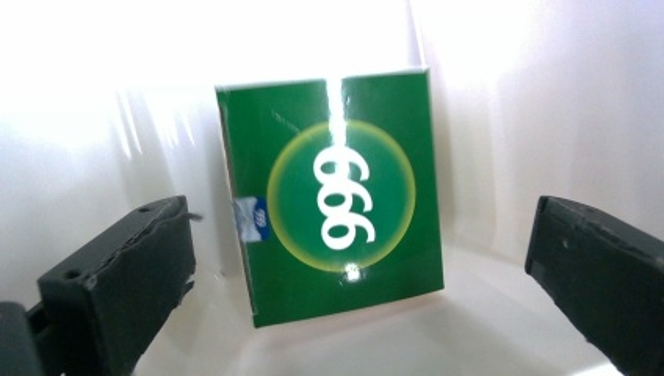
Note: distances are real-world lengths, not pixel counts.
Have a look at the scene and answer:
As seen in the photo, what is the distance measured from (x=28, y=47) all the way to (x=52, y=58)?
0.011 meters

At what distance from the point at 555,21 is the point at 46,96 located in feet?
0.968

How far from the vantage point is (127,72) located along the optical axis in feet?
0.569

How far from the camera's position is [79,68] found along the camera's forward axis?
0.169 metres

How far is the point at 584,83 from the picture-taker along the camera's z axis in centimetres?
22.3

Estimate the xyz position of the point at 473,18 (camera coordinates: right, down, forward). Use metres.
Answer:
(0.086, -0.103, 0.205)

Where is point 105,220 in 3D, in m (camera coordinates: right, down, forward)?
(-0.120, 0.017, 0.179)

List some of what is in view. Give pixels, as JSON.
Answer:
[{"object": "box", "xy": [337, 212]}]

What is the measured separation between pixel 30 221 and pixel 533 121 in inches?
11.60

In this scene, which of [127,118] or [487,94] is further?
[487,94]

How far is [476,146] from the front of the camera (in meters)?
0.213

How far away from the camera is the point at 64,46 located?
0.167 meters

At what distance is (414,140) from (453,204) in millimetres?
99

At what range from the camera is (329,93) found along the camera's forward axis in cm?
12.0

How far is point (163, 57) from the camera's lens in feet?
0.577

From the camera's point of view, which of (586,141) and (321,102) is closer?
(321,102)

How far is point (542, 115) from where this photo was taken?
0.720ft

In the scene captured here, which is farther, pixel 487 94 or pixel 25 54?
pixel 487 94
